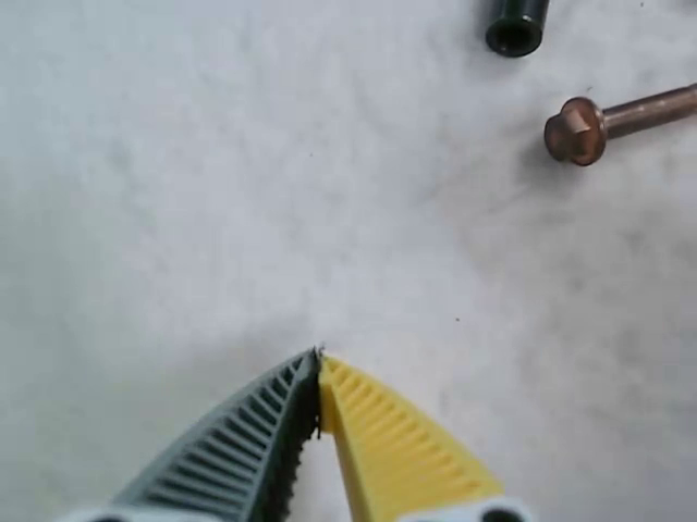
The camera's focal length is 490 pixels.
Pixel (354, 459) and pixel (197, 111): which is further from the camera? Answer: Pixel (197, 111), I'd say.
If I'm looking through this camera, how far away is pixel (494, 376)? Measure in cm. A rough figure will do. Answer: The camera is 14 centimeters from pixel (494, 376).
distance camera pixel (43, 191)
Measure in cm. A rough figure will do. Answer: It's 16 centimeters away.
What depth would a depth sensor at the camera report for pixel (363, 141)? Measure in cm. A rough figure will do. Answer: Maybe 16 centimeters.
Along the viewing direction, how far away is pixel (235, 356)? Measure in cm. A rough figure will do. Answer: It's roughly 15 centimeters from the lens.
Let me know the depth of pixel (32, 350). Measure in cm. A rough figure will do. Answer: 15 centimeters from the camera.
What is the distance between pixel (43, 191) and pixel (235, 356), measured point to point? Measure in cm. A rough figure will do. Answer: Somewhere around 9 centimeters.
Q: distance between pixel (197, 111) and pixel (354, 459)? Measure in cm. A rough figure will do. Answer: My estimate is 13 centimeters.
